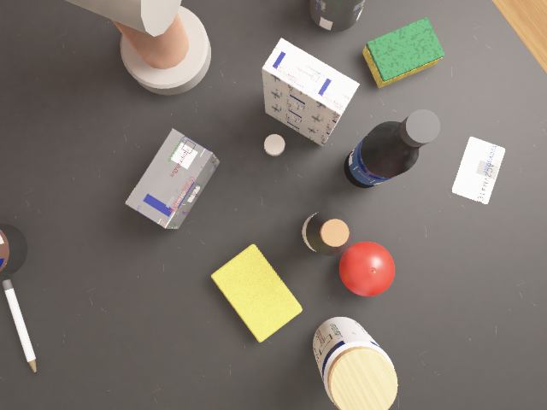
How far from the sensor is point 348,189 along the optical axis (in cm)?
58.2

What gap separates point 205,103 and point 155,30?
18.1 centimetres

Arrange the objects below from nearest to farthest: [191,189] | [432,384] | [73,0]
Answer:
[73,0] < [191,189] < [432,384]

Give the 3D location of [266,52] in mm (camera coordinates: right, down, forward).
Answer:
(-11, -224, 595)

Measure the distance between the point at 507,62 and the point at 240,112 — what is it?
39.6 centimetres

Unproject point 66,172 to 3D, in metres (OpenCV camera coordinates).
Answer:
(-0.299, -0.046, 0.585)

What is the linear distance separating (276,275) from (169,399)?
230mm

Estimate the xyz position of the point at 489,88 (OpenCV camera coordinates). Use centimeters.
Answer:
(31.4, -17.0, 59.0)

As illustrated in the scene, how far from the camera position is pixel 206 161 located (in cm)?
51.3

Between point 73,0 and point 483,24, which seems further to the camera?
point 483,24

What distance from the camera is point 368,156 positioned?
44.2cm

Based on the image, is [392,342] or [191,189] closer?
[191,189]

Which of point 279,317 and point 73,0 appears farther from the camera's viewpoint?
point 279,317

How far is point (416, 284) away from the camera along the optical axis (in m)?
0.57

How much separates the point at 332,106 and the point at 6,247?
1.496 ft

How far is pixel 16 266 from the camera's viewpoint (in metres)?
0.56

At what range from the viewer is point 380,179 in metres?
0.49

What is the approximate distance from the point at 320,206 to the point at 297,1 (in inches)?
12.03

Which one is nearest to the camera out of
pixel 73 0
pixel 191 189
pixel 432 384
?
pixel 73 0

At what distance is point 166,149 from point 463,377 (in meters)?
0.51

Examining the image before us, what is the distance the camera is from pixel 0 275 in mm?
548

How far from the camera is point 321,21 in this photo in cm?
57.5

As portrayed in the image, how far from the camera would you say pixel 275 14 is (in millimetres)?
598
